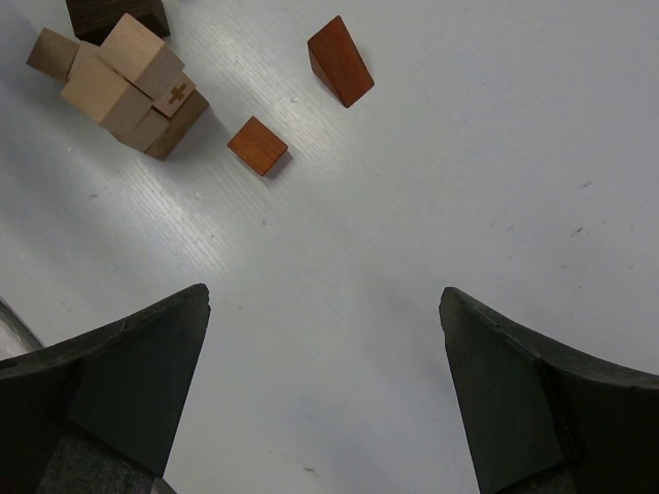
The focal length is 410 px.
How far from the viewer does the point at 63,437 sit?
7.2 centimetres

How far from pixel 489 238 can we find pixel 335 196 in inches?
4.86

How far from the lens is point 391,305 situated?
0.312 meters

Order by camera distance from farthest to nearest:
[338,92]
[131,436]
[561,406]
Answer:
[338,92] > [131,436] > [561,406]

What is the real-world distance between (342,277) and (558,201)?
177mm

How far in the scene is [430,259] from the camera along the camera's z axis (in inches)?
12.27

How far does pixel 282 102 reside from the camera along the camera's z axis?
0.315 m

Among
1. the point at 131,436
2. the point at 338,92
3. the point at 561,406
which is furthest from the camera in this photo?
the point at 338,92

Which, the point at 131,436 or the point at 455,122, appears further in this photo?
the point at 455,122

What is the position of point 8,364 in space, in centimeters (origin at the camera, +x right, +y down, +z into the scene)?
(-6.4, 2.3, 7.7)

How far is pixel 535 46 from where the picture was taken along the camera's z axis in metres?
0.311

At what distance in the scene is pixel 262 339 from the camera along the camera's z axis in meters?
0.314

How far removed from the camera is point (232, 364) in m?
0.314

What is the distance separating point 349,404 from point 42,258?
0.880ft

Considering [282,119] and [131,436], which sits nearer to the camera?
[131,436]

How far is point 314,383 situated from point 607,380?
0.883 ft

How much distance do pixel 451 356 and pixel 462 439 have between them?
0.218m

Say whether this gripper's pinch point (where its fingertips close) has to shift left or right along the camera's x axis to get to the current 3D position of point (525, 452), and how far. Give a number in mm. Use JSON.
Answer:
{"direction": "right", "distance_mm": 43}

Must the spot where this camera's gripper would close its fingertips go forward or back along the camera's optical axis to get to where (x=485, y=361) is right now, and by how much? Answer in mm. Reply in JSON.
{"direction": "back", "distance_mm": 46}

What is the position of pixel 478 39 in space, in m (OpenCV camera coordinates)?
(0.109, -0.160, 0.312)

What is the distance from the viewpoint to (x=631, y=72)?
30.9cm

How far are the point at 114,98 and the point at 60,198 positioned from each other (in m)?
0.138

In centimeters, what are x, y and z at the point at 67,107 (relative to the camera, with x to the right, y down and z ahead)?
(-21.5, -10.9, 31.8)

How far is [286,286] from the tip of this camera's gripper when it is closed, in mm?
169

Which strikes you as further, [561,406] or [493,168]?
[493,168]

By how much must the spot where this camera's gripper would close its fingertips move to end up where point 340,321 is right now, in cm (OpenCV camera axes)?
(0.7, 4.1, 16.4)

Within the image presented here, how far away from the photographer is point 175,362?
0.120 metres
